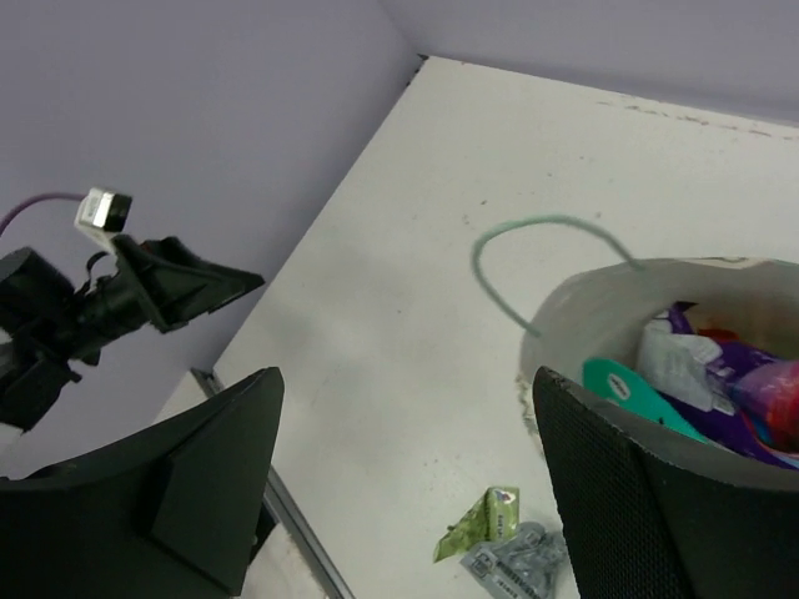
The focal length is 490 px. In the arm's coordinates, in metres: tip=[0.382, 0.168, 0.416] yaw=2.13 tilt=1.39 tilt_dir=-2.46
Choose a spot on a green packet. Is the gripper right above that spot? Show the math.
Green packet: at (492, 518)
Where the gripper would land: (651, 493)
Error right in the picture ~ -0.157 m
Error up in the picture ~ -0.016 m
Picture right, in the arm's axes = (cos(yaw), sin(yaw)) = (cos(2.13), sin(2.13)) = (-0.531, 0.848)
Picture up, in the arm's axes = (-sin(yaw), cos(yaw)) = (-0.848, -0.531)
Move = error right * picture right + error up * picture up = -0.157 * (-0.531, 0.848) + (-0.016) * (-0.848, -0.531) = (0.097, -0.125) m
Goal = tip + move = (0.382, 0.168) + (0.097, -0.125) = (0.479, 0.043) m
Length of the move = sqrt(0.097**2 + (-0.125)**2) = 0.158 m
Lined up (within 0.02 m)? 0.158 >= 0.02, so no
